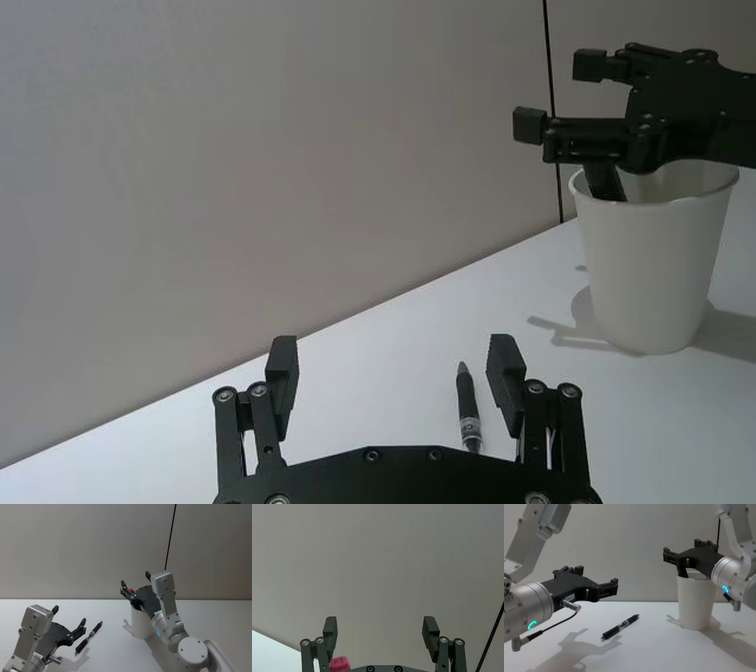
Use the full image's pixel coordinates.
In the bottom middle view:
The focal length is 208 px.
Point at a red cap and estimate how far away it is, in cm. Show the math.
Location: (339, 664)
Edges: (329, 665), (349, 663)
Size in pixels = √((349 − 329)² + (665 − 663)²) = 20 px
Physical size ≈ 1.2 cm
Depth = focal length × physical size ÷ size in pixels = 208 × 1.2 ÷ 20 = 12.5 cm
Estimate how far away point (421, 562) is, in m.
0.279
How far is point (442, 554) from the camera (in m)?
0.268
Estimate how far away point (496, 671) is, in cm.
27.2
